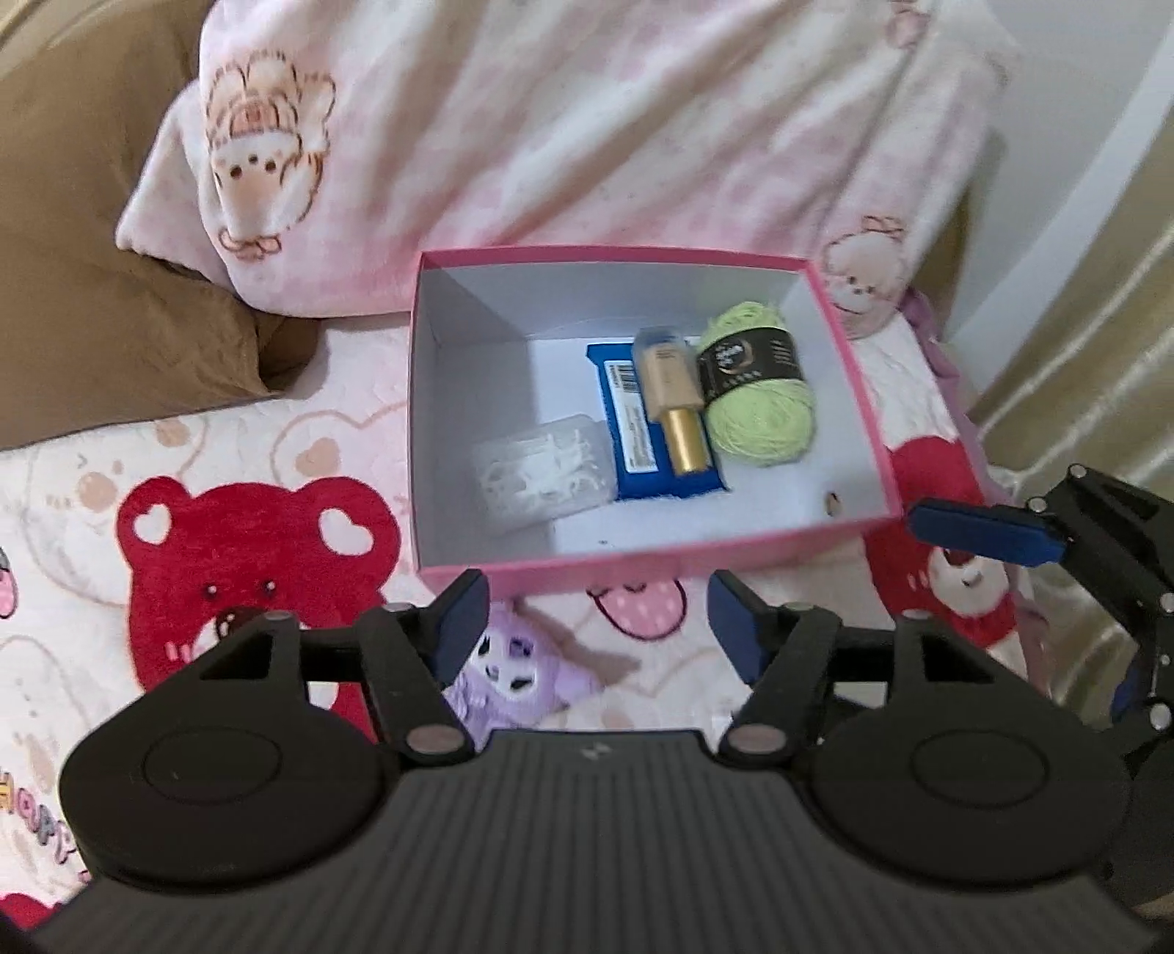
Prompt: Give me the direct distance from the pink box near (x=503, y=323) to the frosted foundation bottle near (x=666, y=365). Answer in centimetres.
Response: 13.0 cm

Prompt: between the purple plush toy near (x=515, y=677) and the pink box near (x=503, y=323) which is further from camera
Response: The pink box

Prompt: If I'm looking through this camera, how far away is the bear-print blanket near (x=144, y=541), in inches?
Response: 12.7 in

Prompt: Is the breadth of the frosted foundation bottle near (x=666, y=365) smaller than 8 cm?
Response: Yes

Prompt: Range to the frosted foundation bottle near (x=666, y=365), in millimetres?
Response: 391 mm

